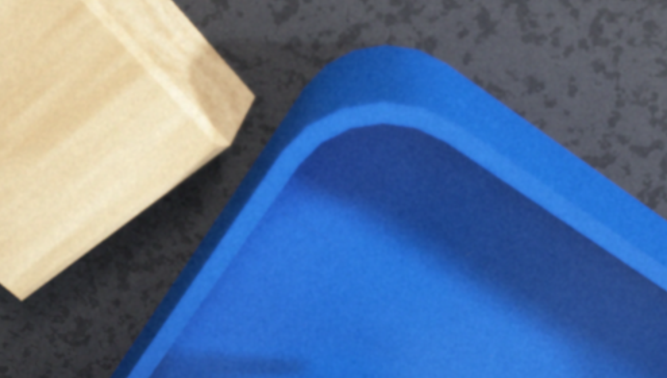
The block @ [49, 108] and the tray @ [463, 342]: which of them is farther from the lens?
Answer: The tray.
At what distance from the camera does the point at [633, 276] appear?
Answer: 15 centimetres.
Give me the range from the camera to the point at [556, 321].
Answer: 16 centimetres.
Can you tell me whether the point at [539, 41] or the point at [612, 309] is closer to the camera?
Answer: The point at [539, 41].
What is the Euclidean distance between the tray @ [463, 342] and the block @ [49, 108]?
Answer: 10 centimetres.
Please give distance of the point at [539, 41] from the point at [222, 83].
Answer: 6 centimetres.
